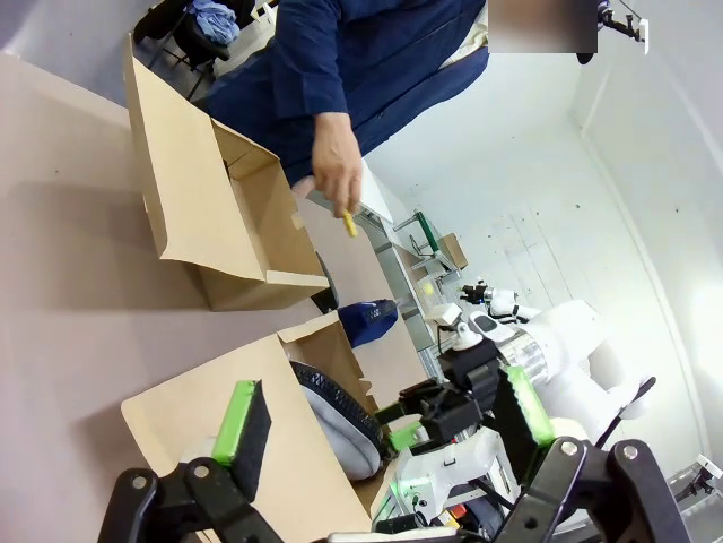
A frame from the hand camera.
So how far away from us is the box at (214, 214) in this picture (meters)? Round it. roughly 0.39 meters
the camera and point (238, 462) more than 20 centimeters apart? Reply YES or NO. NO
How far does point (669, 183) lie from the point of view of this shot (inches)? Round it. roughly 94 inches
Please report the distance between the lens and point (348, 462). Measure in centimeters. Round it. roughly 48 centimeters
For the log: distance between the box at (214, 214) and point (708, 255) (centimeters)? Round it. roughly 322 centimeters
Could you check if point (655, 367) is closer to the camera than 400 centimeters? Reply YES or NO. YES
